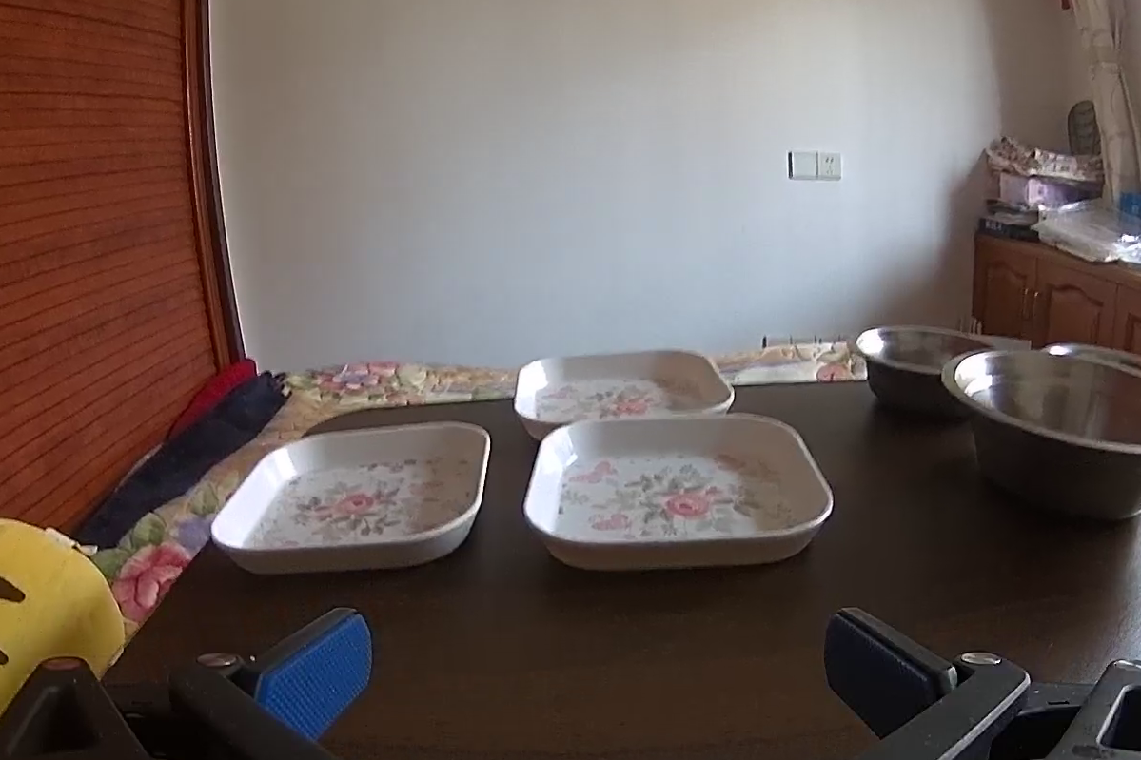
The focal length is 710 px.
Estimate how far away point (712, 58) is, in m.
1.883
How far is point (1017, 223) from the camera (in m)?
1.844
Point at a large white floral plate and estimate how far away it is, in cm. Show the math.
Location: (651, 381)
Edge pixels: (514, 402), (720, 374)
Span in the image = √((720 − 514)² + (402 − 374)²) = 208 px
Physical span ≈ 15.3 cm
Distance = focal length × physical span ÷ span in the image = 710 × 15.3 ÷ 208 = 52.2 cm
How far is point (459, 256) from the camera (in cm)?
210.2
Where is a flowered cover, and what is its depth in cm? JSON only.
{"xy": [144, 566], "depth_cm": 68.2}
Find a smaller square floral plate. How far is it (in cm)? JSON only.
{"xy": [382, 497], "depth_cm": 39.6}
